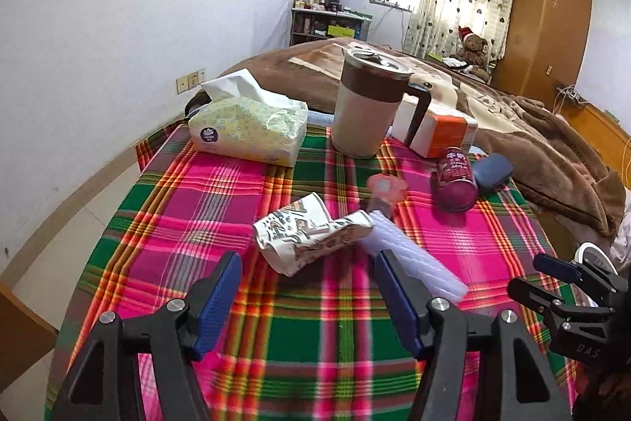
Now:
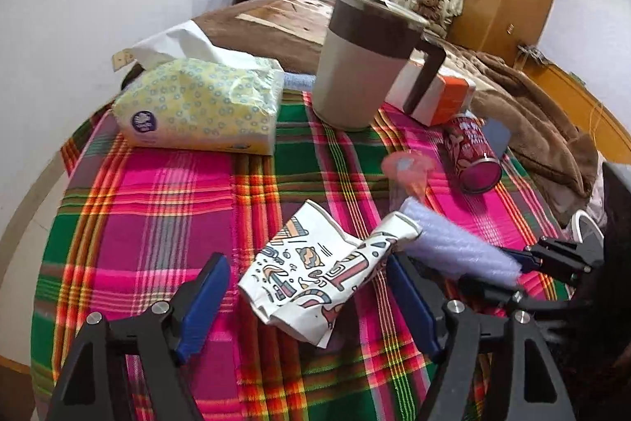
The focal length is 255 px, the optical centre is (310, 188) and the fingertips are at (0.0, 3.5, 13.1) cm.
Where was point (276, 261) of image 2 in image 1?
[279, 221]
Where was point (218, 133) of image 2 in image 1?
[257, 148]
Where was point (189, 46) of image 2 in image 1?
[243, 88]
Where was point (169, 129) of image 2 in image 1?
[226, 142]
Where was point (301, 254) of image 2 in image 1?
[297, 222]
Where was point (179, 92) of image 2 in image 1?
[234, 119]
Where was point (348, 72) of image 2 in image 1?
[353, 113]
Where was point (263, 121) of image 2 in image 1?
[286, 142]
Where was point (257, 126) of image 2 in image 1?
[282, 145]
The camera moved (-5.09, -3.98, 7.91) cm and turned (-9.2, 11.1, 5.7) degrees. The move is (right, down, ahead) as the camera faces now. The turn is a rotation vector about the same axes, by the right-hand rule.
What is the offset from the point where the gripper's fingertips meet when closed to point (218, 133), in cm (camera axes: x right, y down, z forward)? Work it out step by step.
In image 1: (257, 148)
Lens distortion: too large to triangulate
Estimated depth: about 17.4 cm
Right of the camera: about -6.7 cm
Down from the camera: about -4.0 cm
From the fingertips = (right, down, depth) - fingertips = (-6.7, -4.0, 17.4) - (0.0, 3.5, 13.1) = (-6.7, -7.5, 4.3) cm
Between the fingers? no
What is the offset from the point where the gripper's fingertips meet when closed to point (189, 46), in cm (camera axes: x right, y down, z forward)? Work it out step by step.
In image 1: (243, 88)
Lens distortion: too large to triangulate
Estimated depth: about 16.6 cm
Right of the camera: about -9.9 cm
Down from the camera: about -11.6 cm
From the fingertips = (right, down, depth) - fingertips = (-9.9, -11.6, 16.6) - (0.0, 3.5, 13.1) = (-9.9, -15.1, 3.5) cm
Between the fingers? no
